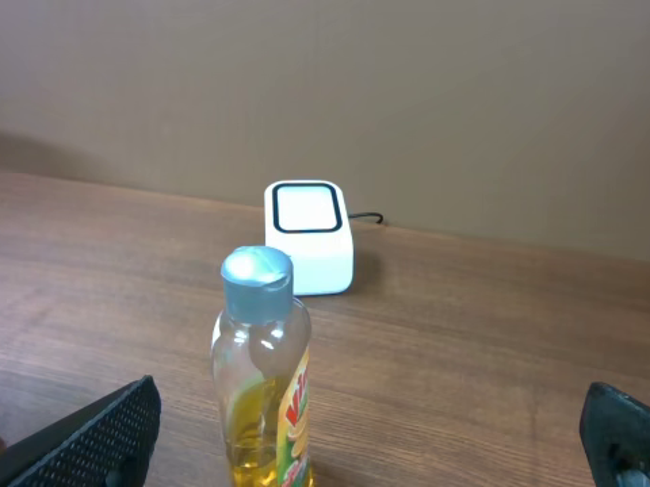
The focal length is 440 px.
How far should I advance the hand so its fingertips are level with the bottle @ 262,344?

Estimated 0.086 m.

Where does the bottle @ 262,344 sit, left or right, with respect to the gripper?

From what I can see, left.

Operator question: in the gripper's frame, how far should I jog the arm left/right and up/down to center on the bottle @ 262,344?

The gripper should go 0.049 m left and 0.051 m down.

